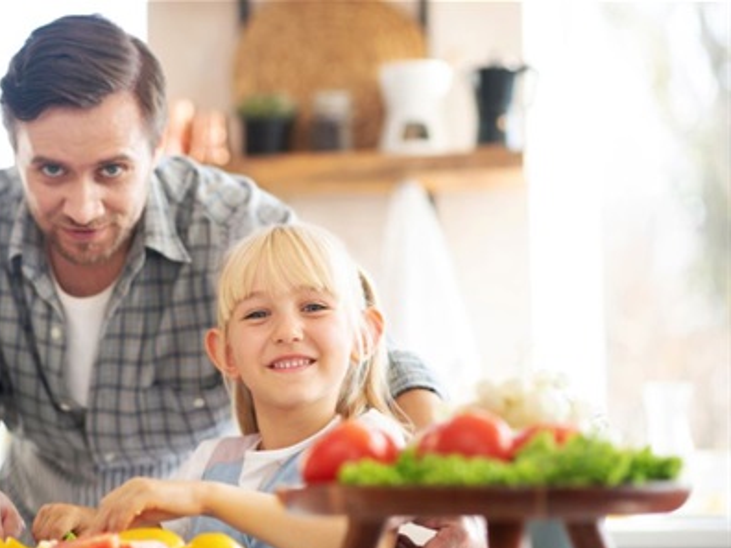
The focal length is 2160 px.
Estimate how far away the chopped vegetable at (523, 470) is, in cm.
139.2
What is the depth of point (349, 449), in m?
1.48
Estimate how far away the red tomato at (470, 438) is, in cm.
142.9
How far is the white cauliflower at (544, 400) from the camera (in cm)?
162.3
